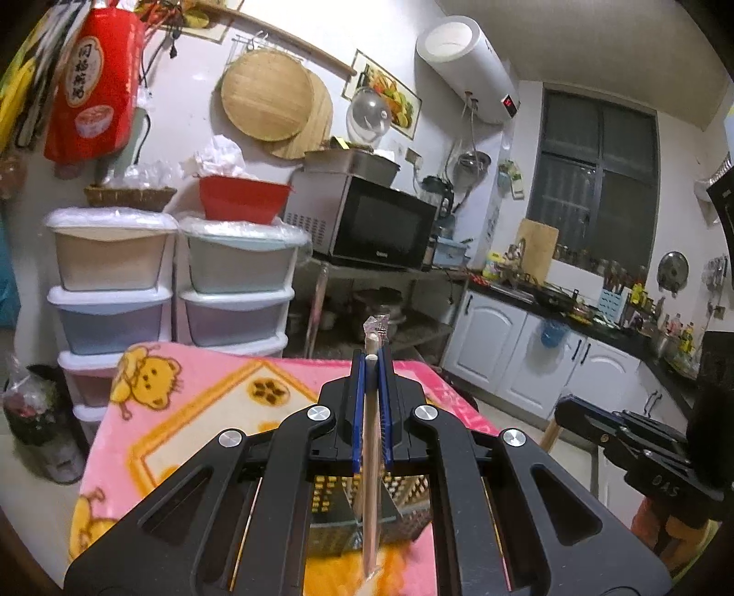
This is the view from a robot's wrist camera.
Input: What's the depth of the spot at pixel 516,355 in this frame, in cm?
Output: 153 cm
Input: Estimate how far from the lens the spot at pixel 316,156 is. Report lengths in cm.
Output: 93 cm
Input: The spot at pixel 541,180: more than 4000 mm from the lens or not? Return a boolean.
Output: false
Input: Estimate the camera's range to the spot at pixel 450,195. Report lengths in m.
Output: 1.27 m
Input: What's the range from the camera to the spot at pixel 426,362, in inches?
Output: 65 in
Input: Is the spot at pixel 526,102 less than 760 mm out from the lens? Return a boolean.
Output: false
